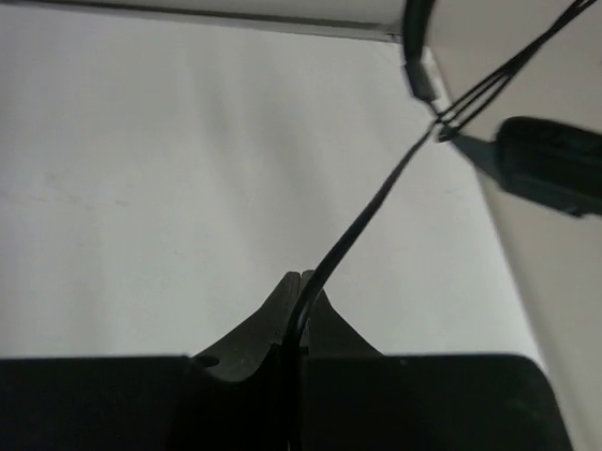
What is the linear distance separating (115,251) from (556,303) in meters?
0.586

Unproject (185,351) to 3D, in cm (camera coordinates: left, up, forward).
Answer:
(12.5, -13.6, 46.0)

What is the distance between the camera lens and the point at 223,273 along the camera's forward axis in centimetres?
50.4

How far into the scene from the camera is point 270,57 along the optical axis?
0.646 m

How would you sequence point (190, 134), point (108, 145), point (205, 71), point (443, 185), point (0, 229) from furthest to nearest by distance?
point (443, 185) → point (205, 71) → point (190, 134) → point (108, 145) → point (0, 229)

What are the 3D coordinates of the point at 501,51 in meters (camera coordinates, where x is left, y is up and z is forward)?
(-0.304, 0.264, 0.627)

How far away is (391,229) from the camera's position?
598mm

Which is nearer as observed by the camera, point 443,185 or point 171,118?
point 171,118

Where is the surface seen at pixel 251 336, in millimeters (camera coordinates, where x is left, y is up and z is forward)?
(10, -23, 88)

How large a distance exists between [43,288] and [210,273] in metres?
0.170

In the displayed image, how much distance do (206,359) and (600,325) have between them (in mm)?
619

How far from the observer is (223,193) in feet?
1.774

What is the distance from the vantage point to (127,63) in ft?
1.855

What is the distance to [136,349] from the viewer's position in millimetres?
447

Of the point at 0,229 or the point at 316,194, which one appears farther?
the point at 316,194

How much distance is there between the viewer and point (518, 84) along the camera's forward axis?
605 mm

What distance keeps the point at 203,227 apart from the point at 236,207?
0.162 feet

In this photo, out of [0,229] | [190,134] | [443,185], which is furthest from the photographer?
[443,185]

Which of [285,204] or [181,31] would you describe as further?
[181,31]

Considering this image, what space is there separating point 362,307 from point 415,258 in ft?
0.376

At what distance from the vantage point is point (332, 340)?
84mm

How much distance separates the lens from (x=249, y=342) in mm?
85

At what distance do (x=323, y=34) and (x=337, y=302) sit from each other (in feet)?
1.466
